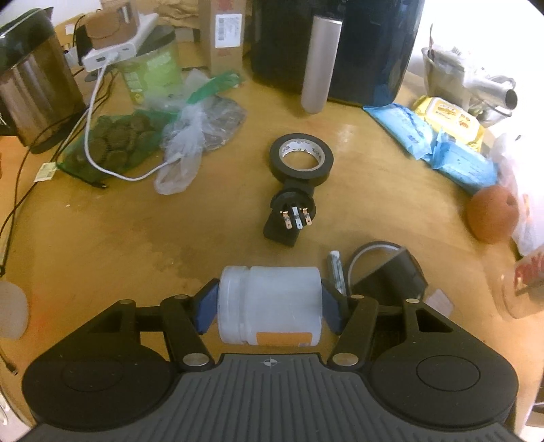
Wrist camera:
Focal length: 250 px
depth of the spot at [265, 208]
261mm, roughly.
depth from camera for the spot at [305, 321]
120mm from the camera.
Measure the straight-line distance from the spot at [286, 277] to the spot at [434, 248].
Approximately 212mm.
